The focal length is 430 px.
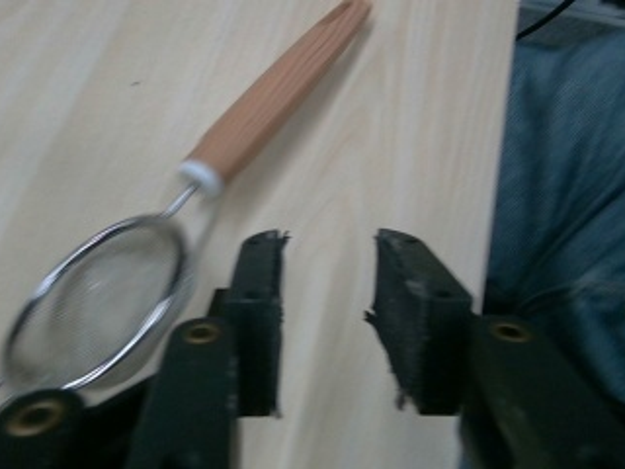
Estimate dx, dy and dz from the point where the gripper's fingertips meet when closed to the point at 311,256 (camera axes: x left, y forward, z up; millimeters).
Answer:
(5, 66, -2)

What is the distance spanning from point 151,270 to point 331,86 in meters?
0.126

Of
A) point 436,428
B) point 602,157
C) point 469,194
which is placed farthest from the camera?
point 602,157

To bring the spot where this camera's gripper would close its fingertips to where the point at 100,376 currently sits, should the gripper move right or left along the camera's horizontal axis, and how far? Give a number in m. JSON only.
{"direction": "left", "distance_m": 0.083}

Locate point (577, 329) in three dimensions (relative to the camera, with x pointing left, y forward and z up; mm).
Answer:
(-133, 217, -48)

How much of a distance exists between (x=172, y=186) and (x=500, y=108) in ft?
0.533

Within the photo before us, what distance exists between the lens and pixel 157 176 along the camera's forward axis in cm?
19.5

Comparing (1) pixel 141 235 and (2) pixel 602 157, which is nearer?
(1) pixel 141 235

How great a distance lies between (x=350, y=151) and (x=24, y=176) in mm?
156

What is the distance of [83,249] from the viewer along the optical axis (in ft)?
0.583

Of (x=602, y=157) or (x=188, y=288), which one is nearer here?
(x=188, y=288)

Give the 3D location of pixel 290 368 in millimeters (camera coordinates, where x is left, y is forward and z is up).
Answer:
(9, 162, -51)

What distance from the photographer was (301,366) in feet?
0.531

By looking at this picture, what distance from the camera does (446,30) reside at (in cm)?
23.2

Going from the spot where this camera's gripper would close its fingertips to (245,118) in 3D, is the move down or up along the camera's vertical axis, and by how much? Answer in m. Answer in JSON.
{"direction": "up", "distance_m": 0.059}

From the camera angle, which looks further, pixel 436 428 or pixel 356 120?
pixel 356 120

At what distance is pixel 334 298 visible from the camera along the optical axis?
0.173 meters

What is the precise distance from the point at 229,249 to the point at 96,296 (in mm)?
58

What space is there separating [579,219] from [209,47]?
223mm

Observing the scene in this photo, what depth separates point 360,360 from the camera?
0.163 m

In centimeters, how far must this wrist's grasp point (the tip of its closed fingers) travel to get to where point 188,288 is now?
8.1

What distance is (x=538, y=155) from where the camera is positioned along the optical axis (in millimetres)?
246

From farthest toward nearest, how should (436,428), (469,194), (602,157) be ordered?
(602,157) > (469,194) > (436,428)

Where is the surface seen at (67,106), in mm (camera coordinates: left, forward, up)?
(126, 212, 66)

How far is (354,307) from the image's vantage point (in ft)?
0.562

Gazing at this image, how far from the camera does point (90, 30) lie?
0.233 meters

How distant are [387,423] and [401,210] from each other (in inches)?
3.43
